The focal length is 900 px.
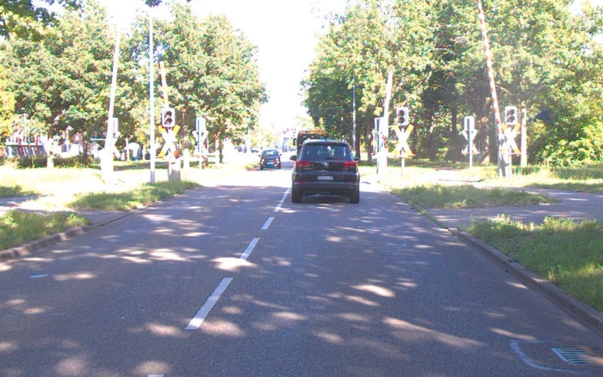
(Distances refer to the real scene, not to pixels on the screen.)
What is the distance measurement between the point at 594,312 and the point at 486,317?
97 centimetres

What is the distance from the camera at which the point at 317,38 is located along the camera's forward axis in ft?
187

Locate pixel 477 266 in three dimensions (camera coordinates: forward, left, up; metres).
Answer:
(11.67, -2.30, -0.97)

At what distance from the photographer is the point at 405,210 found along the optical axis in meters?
21.6

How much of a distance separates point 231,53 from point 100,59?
8.61 m

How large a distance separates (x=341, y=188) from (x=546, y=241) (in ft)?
35.7

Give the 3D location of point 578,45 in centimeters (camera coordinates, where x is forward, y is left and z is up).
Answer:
(4661, -1470, 721)

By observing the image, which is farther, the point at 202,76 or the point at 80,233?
the point at 202,76

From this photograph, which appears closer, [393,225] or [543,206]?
[393,225]

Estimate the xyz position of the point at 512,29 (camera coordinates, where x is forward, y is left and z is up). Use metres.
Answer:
(53.01, -12.67, 9.10)

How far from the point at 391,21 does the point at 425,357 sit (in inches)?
2067

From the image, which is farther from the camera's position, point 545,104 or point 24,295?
point 545,104

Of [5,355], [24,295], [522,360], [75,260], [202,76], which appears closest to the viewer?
[522,360]

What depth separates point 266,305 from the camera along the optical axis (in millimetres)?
8819

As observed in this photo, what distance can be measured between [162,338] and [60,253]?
7209 mm

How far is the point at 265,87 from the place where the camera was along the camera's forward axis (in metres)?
55.8

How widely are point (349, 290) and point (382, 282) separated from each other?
2.09 feet

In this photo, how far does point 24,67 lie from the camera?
63818 millimetres

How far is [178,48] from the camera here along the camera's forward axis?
174ft

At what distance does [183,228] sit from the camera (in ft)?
58.2

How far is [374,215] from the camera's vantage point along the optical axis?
65.5ft

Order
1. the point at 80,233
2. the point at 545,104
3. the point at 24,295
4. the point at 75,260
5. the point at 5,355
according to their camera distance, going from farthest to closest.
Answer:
the point at 545,104 → the point at 80,233 → the point at 75,260 → the point at 24,295 → the point at 5,355

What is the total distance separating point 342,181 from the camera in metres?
23.1
